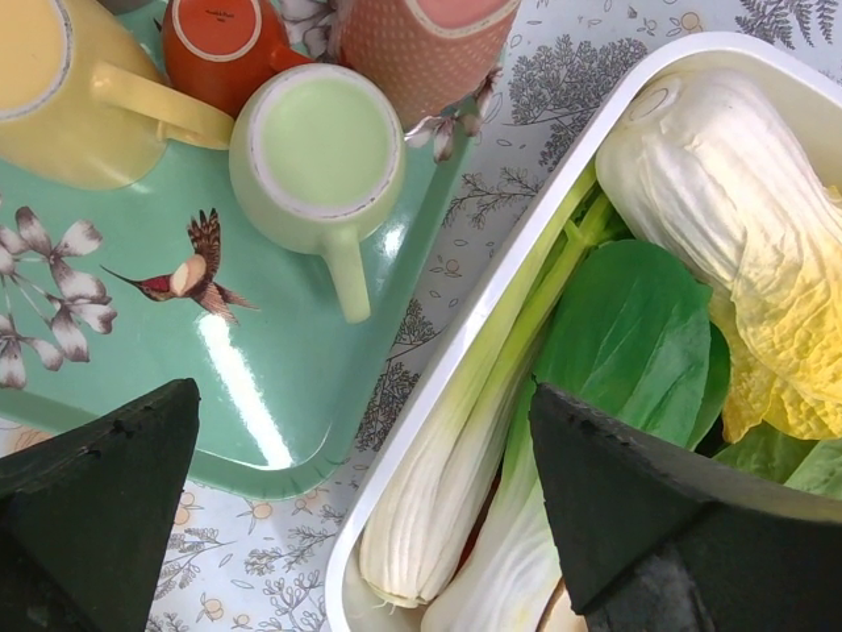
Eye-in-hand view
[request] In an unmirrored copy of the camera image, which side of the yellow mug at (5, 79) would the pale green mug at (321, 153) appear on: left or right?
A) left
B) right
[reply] B)
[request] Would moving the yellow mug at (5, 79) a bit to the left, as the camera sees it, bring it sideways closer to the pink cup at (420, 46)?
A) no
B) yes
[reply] A)
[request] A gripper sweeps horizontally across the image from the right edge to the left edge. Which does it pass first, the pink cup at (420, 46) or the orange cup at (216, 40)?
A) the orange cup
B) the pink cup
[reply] B)
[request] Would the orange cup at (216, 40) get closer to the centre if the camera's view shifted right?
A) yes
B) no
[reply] B)
